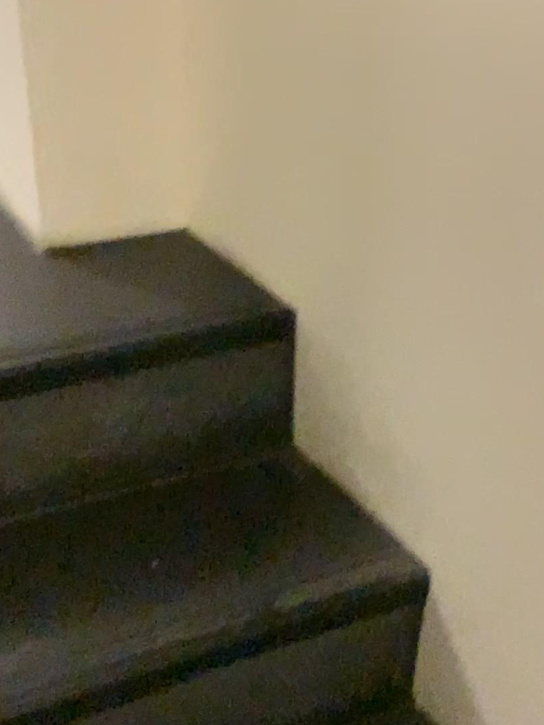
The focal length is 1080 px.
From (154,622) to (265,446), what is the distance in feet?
1.00

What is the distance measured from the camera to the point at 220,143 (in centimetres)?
124

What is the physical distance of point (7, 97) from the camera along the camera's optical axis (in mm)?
1369

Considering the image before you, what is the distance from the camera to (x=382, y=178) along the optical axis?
0.98m

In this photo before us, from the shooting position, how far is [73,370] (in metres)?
1.09

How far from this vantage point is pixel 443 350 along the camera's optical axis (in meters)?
0.94

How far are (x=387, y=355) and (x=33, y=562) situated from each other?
401mm

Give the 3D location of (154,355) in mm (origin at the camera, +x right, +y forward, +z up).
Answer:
(-122, 1131, 7)

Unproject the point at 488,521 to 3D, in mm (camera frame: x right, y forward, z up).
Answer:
(186, 926, -137)

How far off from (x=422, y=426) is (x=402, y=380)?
0.05m

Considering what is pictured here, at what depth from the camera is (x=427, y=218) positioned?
3.04ft

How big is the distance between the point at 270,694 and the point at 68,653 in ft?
0.69

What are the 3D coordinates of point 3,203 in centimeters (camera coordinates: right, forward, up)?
(-36, 146, 21)

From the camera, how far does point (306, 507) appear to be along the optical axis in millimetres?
1138

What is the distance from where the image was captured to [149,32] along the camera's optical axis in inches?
49.9

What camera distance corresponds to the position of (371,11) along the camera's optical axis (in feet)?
3.09
